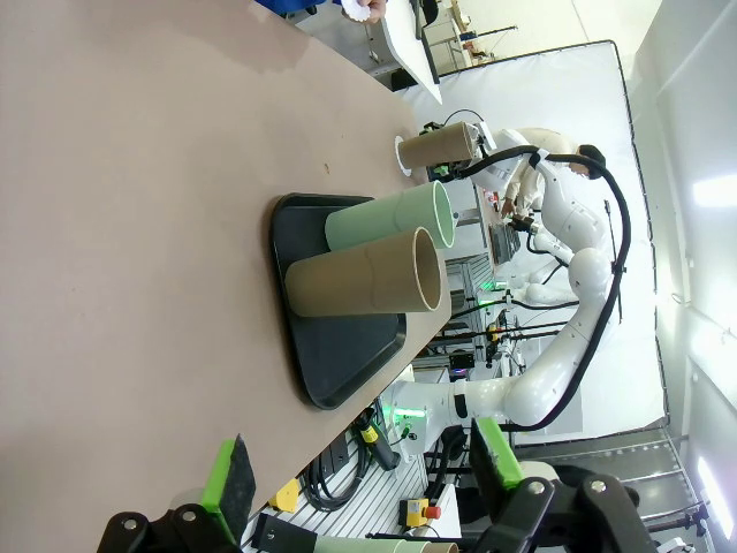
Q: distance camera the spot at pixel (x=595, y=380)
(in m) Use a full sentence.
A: The z-distance from the camera to the spot at pixel (x=595, y=380) is 3.048 meters.
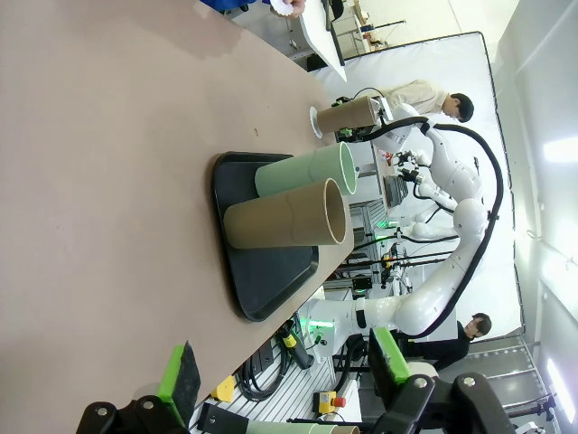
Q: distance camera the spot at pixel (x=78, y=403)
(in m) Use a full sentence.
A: The z-distance from the camera to the spot at pixel (x=78, y=403) is 0.216 meters.
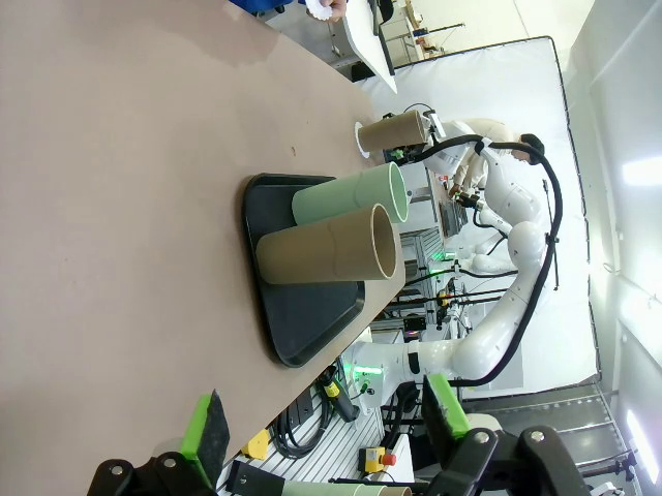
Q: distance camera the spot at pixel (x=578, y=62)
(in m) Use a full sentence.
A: The z-distance from the camera to the spot at pixel (x=578, y=62) is 2.857 meters.
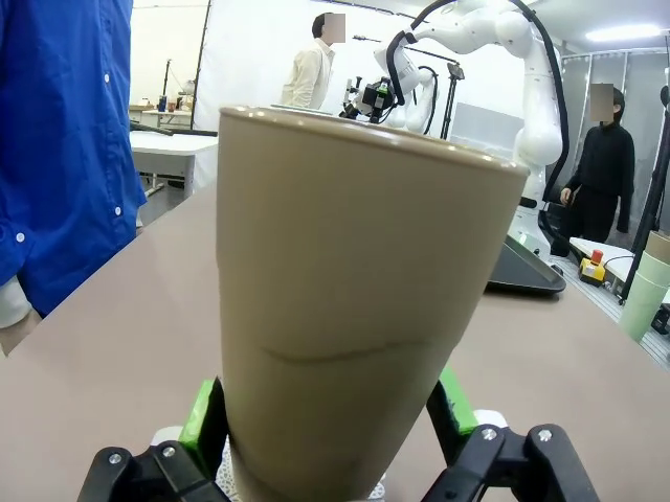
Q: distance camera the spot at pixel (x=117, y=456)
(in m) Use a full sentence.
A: The z-distance from the camera to the spot at pixel (x=117, y=456) is 0.083 meters.
